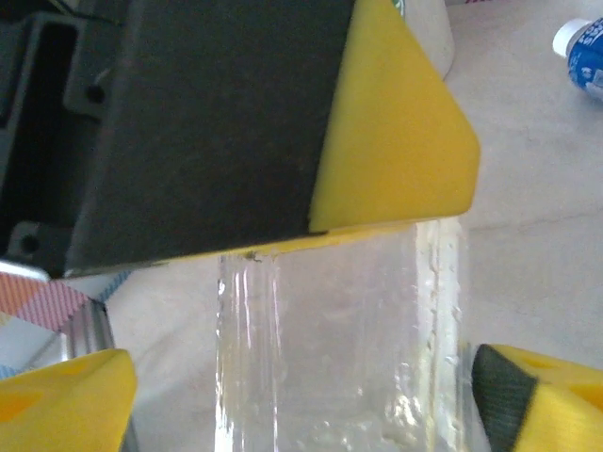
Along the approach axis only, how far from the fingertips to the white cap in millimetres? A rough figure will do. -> around 312mm
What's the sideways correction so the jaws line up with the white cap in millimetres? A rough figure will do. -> 243mm to the right
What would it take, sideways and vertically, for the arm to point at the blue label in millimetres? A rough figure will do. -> 234mm to the right; 61mm up
